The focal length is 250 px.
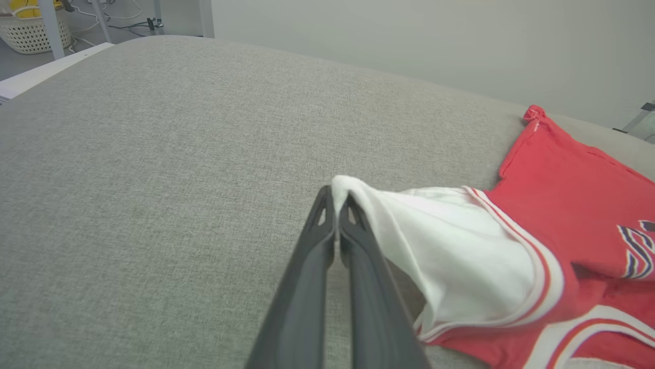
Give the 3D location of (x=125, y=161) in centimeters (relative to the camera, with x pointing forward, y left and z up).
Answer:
(18.0, 14.9, 1.1)

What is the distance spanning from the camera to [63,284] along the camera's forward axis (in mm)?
125

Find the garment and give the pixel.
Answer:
[573, 200]

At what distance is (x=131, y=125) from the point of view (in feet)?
0.680

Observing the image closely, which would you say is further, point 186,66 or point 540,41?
point 540,41

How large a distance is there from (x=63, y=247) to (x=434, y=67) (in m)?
0.714

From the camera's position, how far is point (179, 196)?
0.553 feet

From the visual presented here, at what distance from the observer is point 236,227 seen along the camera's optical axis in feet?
0.529

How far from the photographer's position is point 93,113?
21.2 cm

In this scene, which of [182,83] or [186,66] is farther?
[186,66]

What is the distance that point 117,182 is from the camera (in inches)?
6.58

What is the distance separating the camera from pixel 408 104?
1.032 feet

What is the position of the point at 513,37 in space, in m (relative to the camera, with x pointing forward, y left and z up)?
(0.553, -0.429, 0.319)

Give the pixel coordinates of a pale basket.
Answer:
(33, 27)

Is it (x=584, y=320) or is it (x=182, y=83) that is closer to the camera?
(x=584, y=320)

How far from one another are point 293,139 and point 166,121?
0.371ft

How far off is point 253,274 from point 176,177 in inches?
3.67

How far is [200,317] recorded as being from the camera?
129 mm

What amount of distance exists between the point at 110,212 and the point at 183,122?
97 millimetres
